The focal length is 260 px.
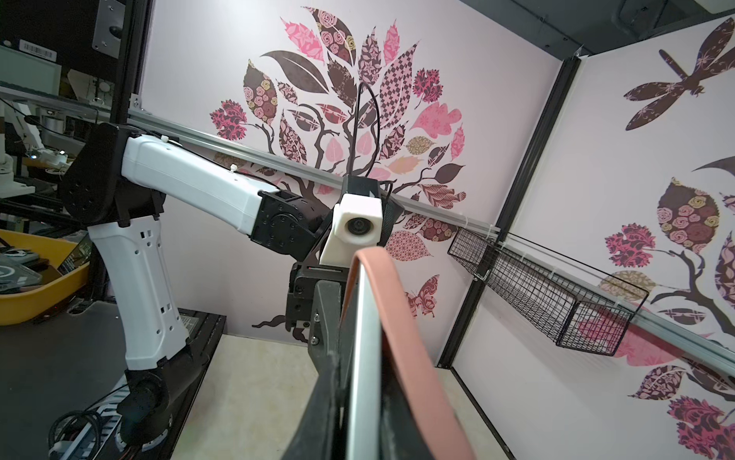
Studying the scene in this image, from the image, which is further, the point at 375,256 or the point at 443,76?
the point at 443,76

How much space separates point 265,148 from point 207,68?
0.193m

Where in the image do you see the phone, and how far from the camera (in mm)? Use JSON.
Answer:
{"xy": [363, 359], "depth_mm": 65}

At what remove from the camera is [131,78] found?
0.509 m

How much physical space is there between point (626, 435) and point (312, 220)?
0.680 m

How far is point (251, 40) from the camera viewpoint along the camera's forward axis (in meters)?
0.559

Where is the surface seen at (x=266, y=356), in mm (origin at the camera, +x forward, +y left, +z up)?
(652, 255, -294)

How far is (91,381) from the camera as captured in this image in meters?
0.447

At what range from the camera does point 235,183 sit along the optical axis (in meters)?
0.302

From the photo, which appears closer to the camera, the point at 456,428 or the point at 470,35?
the point at 456,428

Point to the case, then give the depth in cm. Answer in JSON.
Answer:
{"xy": [401, 339], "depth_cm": 6.9}

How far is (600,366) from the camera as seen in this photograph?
565mm

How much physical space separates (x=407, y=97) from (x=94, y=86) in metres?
0.748

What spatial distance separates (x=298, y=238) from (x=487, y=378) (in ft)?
2.539

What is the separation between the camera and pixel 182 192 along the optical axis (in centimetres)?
31.1

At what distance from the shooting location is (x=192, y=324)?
0.650 meters

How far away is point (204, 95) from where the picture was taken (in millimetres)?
567

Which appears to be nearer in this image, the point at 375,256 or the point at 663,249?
the point at 375,256

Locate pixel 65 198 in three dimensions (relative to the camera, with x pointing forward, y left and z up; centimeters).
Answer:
(30.6, 37.7, 3.7)
